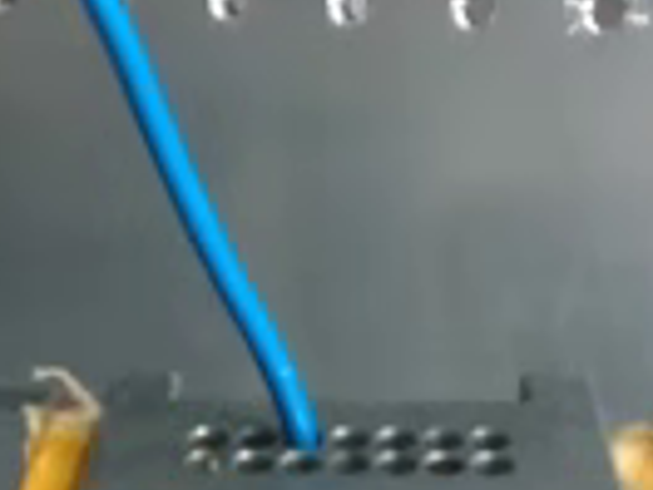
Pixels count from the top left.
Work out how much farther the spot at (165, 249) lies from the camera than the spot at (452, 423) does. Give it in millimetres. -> around 134 millimeters
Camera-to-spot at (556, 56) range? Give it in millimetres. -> around 235 millimeters
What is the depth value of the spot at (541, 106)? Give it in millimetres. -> around 237 millimeters
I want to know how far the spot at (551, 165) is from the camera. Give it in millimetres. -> around 237 millimeters
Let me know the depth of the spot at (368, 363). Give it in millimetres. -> around 249 millimeters
